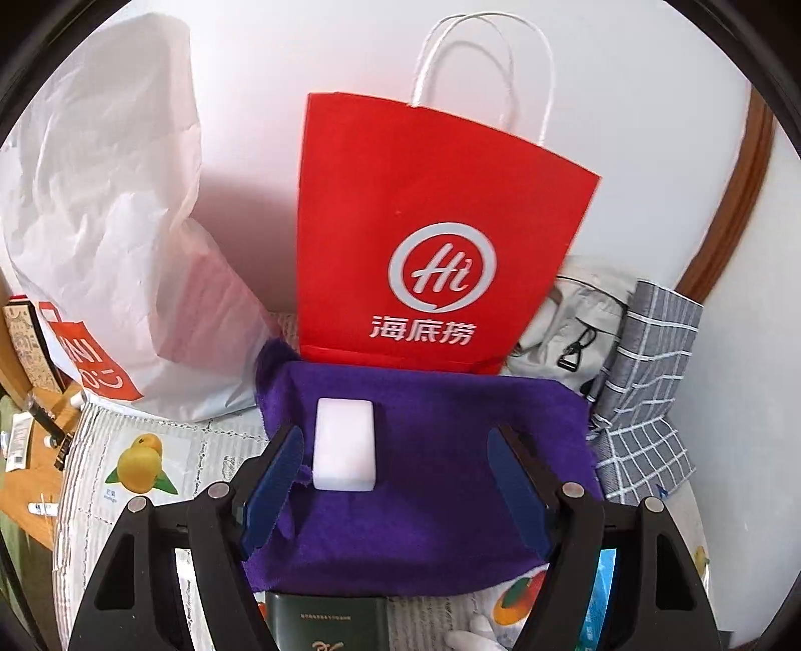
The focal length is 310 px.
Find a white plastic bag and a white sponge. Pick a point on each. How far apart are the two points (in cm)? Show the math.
White plastic bag: at (140, 297), depth ≈ 12.3 cm
White sponge: at (343, 464), depth ≈ 23.0 cm
Offset across the image ≈ 15.5 cm
Depth offset = 23.0 − 12.3 = 10.7 cm
Total distance = √(offset across the image² + depth offset²) = √(15.5² + 10.7²) = 18.8 cm
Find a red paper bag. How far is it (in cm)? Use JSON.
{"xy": [438, 227], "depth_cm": 20.4}
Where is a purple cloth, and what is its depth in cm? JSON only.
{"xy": [435, 530], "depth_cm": 23.8}
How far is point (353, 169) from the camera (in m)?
0.169
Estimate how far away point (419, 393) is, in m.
0.318
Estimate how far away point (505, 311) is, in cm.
27.2
